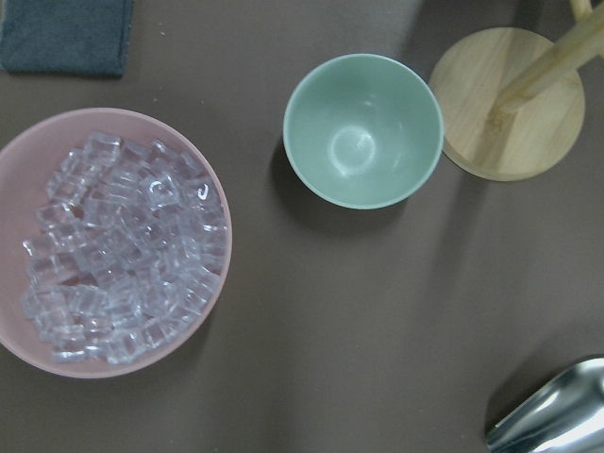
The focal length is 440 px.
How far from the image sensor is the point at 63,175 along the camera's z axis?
36.3 centimetres

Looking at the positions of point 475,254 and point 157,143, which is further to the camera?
point 475,254

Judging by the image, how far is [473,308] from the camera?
0.41 m

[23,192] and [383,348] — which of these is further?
[383,348]

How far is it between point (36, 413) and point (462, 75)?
0.51 meters

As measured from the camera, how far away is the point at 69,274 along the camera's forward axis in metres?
0.36

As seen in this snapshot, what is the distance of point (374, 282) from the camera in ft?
1.34

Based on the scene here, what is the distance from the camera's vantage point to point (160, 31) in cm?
43.3

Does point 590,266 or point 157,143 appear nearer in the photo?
point 157,143

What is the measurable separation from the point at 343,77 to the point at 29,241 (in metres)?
0.30

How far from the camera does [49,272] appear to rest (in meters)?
0.36

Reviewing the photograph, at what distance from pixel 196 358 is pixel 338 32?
0.34m

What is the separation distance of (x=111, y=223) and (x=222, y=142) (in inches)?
4.98

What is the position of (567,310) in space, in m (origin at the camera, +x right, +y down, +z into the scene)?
(0.247, 0.080, 0.407)

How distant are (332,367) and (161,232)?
0.20 m

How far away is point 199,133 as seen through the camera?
1.390ft

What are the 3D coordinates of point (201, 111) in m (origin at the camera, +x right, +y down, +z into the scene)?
(-0.099, -0.111, 0.426)

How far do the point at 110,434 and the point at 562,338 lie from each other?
16.76 inches

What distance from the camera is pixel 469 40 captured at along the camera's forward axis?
16.71 inches

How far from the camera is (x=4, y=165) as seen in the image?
1.082ft

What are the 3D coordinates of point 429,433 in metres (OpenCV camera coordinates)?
(0.115, 0.190, 0.397)
